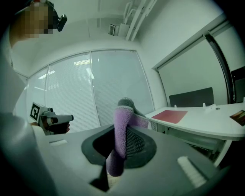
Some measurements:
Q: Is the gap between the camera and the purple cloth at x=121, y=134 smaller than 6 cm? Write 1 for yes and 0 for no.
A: 0
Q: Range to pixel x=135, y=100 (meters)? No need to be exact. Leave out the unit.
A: 1.16
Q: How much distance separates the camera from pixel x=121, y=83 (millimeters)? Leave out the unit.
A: 1139
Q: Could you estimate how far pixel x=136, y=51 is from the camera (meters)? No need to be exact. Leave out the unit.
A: 1.35
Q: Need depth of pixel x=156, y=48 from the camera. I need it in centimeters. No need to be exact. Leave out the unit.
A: 100
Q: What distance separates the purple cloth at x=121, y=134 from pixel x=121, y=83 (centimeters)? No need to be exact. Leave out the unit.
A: 110
